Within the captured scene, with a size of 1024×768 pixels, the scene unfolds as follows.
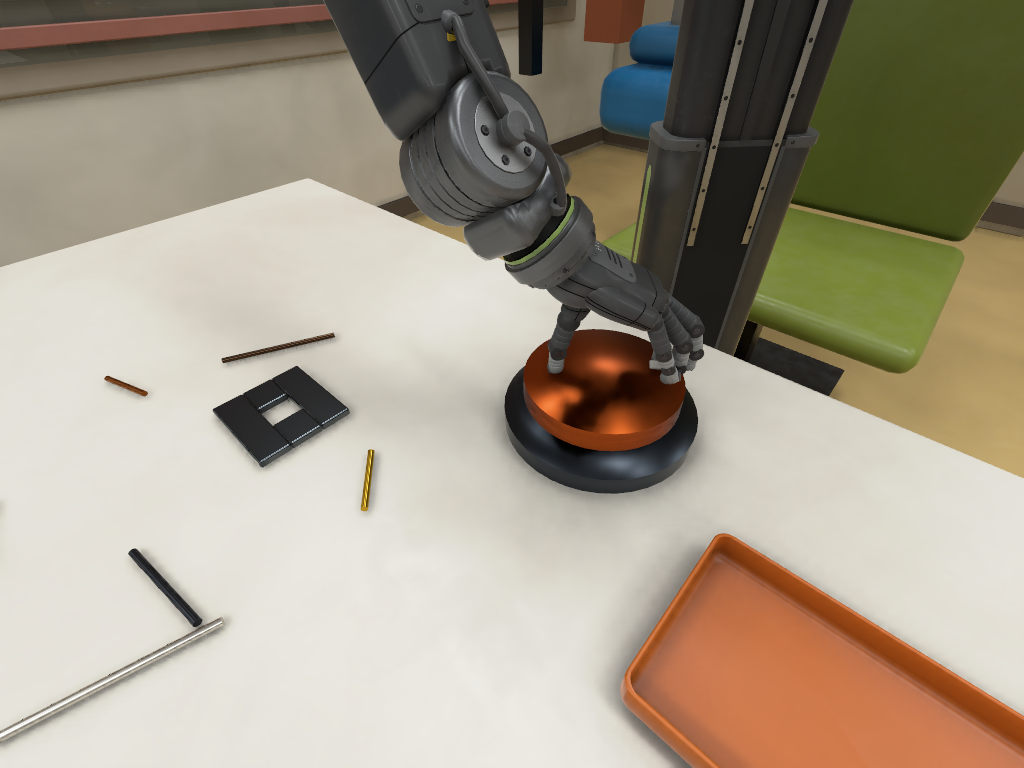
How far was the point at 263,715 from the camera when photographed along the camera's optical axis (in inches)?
10.86

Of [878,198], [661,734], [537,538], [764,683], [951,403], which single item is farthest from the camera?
[951,403]

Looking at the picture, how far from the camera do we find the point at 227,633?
31.0 cm

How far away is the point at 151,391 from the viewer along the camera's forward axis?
49.0 centimetres

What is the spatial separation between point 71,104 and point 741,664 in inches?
88.33

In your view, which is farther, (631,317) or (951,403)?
(951,403)

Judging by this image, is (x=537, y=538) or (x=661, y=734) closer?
(x=661, y=734)

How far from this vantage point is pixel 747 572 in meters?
0.33

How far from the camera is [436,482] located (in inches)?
15.65

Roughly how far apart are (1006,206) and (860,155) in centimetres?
191.1

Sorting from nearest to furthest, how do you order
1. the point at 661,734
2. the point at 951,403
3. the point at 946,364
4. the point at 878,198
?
the point at 661,734
the point at 878,198
the point at 951,403
the point at 946,364

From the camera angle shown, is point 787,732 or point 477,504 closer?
point 787,732

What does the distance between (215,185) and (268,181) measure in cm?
21.2

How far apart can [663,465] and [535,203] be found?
9.02 inches

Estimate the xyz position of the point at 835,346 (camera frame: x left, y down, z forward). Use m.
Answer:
(-0.665, -0.077, 0.974)

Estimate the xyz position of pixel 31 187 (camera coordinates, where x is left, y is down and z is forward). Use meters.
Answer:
(1.552, -0.635, 1.529)

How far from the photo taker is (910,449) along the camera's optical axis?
414mm

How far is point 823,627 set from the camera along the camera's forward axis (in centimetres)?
30.3

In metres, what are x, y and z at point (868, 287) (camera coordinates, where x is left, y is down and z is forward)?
(-0.800, -0.217, 1.063)

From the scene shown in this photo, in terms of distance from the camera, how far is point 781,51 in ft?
1.97

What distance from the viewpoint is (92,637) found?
1.017 feet

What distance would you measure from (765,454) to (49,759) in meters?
0.52

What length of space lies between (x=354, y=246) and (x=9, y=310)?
441 millimetres
